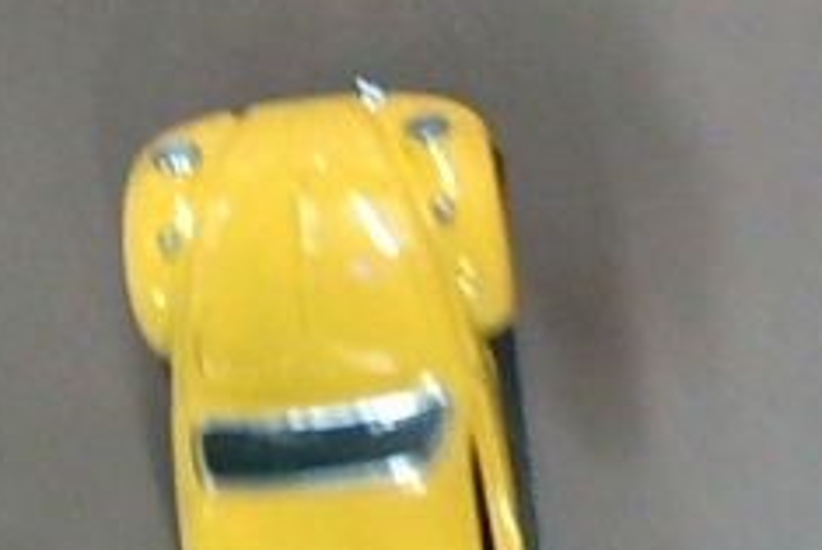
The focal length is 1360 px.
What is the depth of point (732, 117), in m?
0.18
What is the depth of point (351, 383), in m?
0.15
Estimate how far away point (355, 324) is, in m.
0.15
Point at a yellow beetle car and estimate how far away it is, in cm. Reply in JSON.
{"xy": [316, 239], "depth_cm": 15.5}
